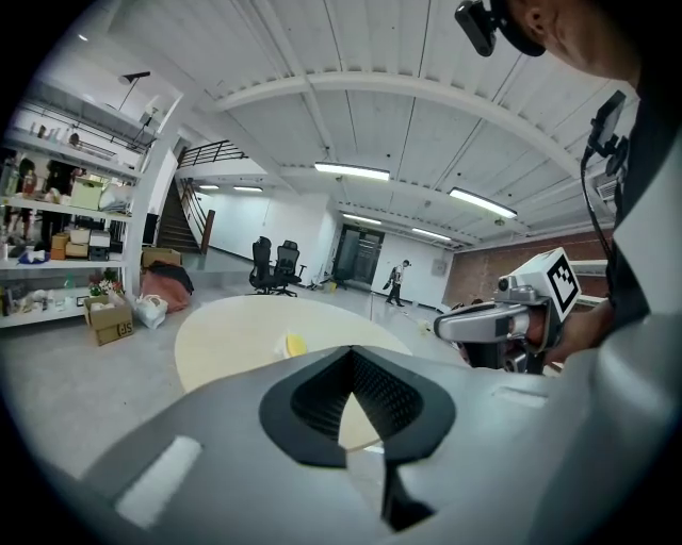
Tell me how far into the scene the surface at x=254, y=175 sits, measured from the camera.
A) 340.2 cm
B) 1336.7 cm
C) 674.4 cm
A
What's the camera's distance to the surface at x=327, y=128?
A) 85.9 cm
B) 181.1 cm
B
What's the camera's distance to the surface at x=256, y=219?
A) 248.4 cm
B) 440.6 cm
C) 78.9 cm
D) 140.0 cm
B
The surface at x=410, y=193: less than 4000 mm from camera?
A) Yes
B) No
A
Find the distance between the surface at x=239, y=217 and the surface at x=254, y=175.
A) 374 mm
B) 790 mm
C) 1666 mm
C
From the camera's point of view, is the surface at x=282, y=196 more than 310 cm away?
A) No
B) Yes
B
